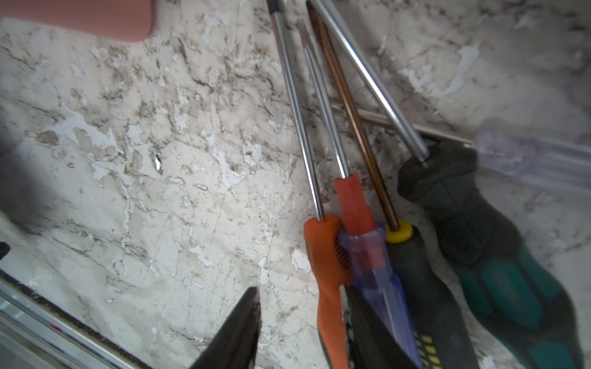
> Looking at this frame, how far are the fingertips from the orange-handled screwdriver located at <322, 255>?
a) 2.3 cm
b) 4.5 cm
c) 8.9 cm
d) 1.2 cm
a
